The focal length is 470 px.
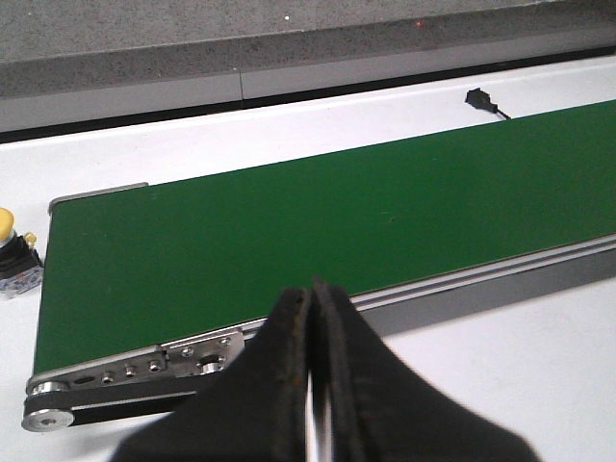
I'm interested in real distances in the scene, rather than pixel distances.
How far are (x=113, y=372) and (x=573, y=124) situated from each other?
1.462 ft

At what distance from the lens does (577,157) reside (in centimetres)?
42.2

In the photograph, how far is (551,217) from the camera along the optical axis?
373mm

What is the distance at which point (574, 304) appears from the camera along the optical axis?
400 mm

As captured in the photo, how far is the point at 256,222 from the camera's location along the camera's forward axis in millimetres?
371

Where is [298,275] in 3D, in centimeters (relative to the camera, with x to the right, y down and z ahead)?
(-0.7, 4.7, 33.8)

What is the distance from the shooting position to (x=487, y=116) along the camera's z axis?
58.0cm

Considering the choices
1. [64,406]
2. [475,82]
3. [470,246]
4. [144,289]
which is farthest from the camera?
[475,82]

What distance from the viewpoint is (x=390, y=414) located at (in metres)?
0.064

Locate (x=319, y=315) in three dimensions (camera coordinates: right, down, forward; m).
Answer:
(0.002, 0.025, 0.111)

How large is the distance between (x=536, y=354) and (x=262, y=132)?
14.32 inches

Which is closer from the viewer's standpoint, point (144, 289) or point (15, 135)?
point (144, 289)

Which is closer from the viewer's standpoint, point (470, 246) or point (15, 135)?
point (470, 246)

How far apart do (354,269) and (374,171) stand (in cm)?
10.6

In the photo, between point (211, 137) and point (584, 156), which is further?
point (211, 137)

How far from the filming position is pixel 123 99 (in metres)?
0.551

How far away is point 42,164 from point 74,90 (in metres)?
0.088

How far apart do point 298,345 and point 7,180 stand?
525 mm

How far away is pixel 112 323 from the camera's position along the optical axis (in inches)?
12.31

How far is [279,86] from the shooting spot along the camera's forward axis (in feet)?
1.943

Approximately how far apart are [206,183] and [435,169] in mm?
198

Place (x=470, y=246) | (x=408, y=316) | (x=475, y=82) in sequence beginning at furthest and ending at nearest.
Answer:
(x=475, y=82), (x=408, y=316), (x=470, y=246)

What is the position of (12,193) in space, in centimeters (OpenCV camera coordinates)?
(-30.6, -1.6, 49.1)
